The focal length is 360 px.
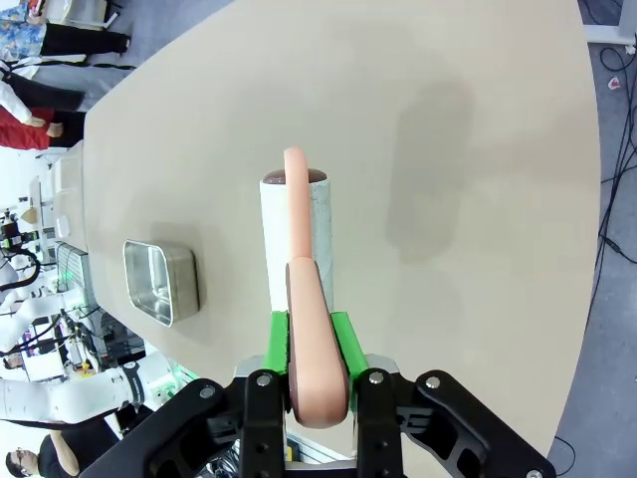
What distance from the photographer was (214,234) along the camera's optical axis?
0.500 meters

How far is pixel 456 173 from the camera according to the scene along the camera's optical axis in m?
0.283

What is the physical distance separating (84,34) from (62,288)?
7.871ft

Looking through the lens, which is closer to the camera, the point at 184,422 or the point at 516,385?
the point at 184,422

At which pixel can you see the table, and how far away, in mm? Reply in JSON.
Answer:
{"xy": [468, 149], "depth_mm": 273}

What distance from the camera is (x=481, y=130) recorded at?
264 millimetres

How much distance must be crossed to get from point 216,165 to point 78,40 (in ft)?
11.346

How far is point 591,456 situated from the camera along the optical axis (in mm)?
831

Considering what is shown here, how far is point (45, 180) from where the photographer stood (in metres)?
2.844

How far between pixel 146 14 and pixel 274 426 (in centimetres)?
350.5

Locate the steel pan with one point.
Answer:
(160,282)

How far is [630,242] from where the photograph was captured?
2.469ft

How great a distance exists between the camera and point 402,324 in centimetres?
33.2

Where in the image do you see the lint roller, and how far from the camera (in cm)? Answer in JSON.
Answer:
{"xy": [294, 234], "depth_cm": 17.9}

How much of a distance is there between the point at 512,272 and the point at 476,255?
0.111ft

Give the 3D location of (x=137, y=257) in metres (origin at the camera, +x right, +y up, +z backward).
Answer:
(-0.341, -0.023, -0.618)

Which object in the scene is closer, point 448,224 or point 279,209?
point 279,209

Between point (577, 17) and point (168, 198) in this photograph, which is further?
point (168, 198)

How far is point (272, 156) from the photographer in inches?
16.23

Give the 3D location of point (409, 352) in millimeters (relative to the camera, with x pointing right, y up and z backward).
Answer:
(85, -103, -330)
